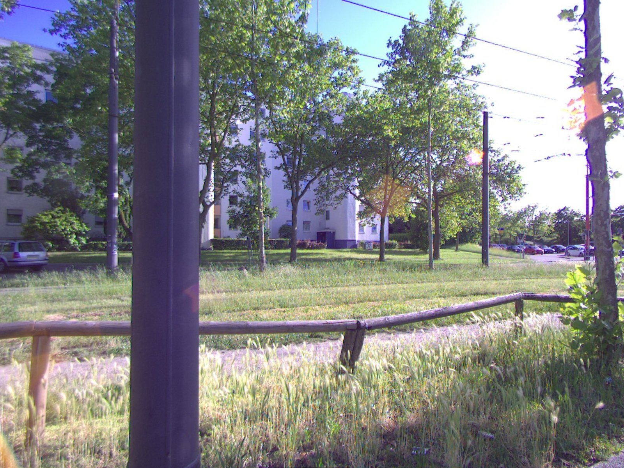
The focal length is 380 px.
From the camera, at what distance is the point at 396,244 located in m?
56.3

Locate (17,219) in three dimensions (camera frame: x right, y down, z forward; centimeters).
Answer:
(-2957, -138, 3907)

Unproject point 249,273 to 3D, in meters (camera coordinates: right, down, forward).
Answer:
(-2.34, 1.44, 14.51)

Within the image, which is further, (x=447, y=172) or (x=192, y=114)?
(x=447, y=172)

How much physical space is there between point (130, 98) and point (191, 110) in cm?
28

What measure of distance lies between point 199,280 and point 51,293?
3.55m

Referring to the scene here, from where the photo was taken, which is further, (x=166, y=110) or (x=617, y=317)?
(x=617, y=317)

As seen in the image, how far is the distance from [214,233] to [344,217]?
17392mm

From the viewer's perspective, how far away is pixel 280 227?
48.3m

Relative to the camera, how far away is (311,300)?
343 inches

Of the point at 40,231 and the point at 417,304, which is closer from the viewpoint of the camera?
the point at 417,304

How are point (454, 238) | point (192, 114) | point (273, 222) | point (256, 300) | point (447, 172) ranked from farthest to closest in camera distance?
point (454, 238)
point (273, 222)
point (447, 172)
point (256, 300)
point (192, 114)

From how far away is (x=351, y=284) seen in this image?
1173 centimetres

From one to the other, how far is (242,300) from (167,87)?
6.79 m

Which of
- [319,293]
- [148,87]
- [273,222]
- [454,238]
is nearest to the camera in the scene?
[148,87]

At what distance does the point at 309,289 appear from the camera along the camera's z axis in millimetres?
9599

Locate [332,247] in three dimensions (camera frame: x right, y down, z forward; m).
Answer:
(2.31, 1.49, 43.63)

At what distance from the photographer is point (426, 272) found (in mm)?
15146

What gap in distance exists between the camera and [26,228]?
3188cm

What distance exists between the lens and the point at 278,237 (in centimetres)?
4478

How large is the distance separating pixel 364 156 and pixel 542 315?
75.1 ft

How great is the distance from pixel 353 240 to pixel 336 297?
4375 cm

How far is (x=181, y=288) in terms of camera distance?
10.8 meters
